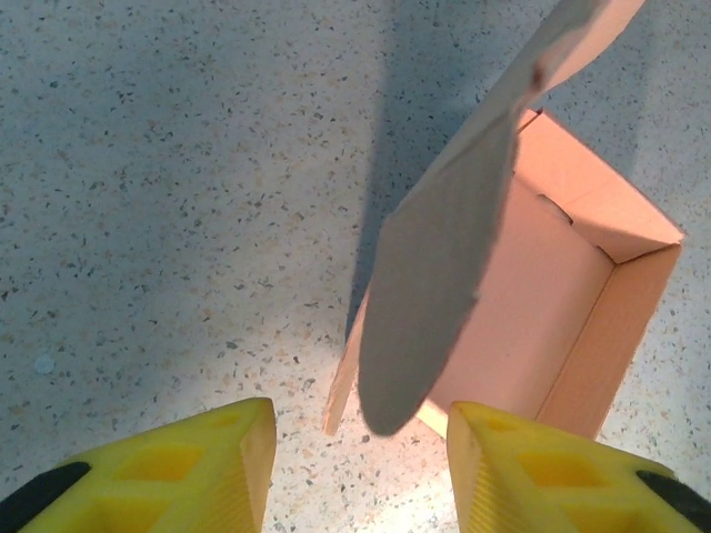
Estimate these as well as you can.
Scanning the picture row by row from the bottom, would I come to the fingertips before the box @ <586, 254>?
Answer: Yes.
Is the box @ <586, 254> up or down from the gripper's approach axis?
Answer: You'd move down.
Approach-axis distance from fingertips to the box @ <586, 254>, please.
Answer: 0.160 m ahead.
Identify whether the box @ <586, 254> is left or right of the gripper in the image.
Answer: The box @ <586, 254>? right.
